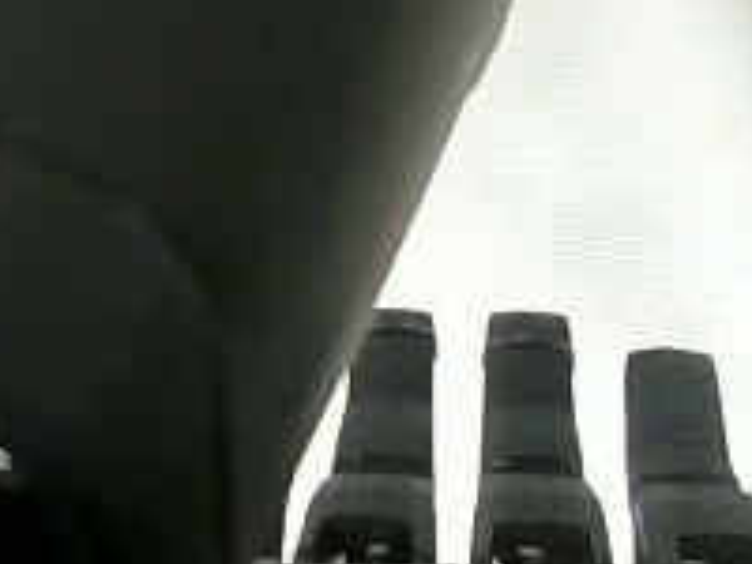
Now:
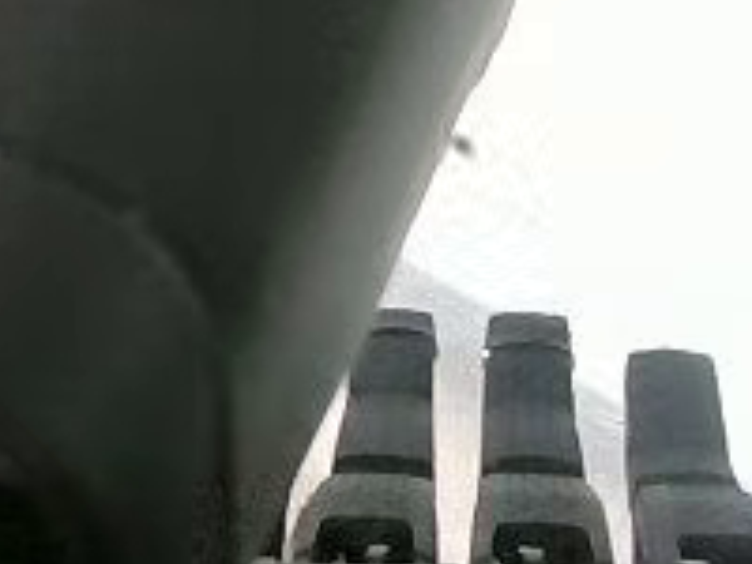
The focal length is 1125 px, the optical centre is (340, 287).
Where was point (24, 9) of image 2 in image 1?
on the gripper
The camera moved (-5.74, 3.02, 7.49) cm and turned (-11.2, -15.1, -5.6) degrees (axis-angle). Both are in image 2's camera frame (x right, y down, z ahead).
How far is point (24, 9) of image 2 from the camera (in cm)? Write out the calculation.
Match in image 1: it moves with the camera, so can't triangulate
Depth ≈ 5.3 cm
